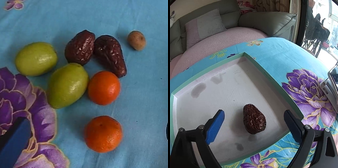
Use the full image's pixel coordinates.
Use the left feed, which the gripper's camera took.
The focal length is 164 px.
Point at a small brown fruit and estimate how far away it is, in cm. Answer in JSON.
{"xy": [136, 40], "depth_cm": 20.1}
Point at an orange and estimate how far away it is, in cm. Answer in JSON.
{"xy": [103, 133], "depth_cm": 13.4}
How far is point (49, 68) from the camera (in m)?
0.179
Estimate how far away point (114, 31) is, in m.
0.226
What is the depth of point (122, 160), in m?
0.143
